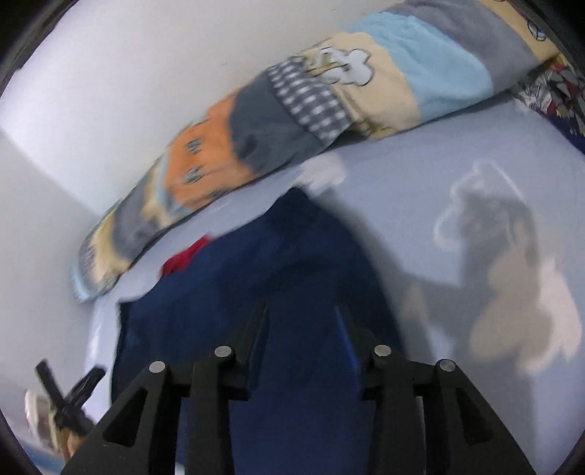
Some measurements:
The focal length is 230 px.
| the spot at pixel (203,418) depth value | 1.8in |
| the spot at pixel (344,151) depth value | 11.9in |
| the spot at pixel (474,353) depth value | 4.6in |
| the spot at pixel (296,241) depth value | 9.4in |
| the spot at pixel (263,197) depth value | 13.7in |
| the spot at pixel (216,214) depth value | 15.8in |
